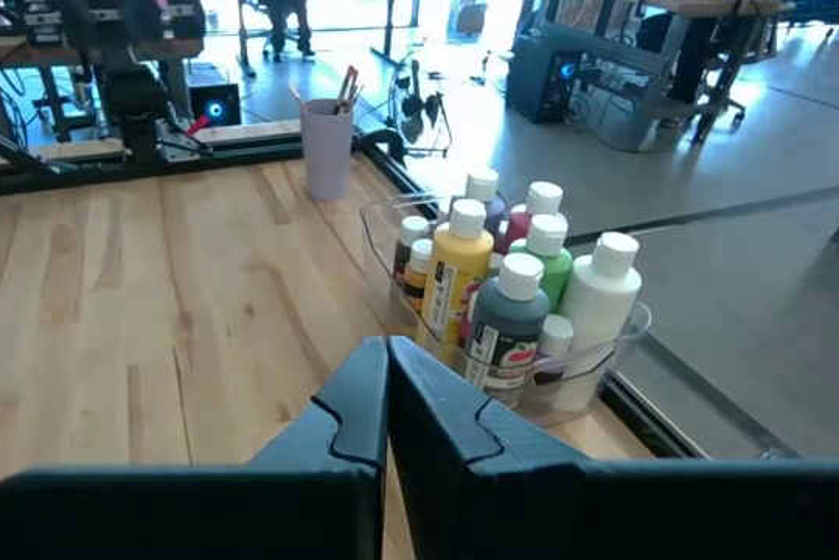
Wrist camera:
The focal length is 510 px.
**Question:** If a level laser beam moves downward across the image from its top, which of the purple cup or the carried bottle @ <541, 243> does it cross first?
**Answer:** the purple cup

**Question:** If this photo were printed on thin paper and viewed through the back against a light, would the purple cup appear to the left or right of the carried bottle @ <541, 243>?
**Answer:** right

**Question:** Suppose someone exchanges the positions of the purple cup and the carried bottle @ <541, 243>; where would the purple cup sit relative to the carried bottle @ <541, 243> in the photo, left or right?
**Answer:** right

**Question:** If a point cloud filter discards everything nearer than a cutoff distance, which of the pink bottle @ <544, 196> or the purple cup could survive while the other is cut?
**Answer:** the purple cup

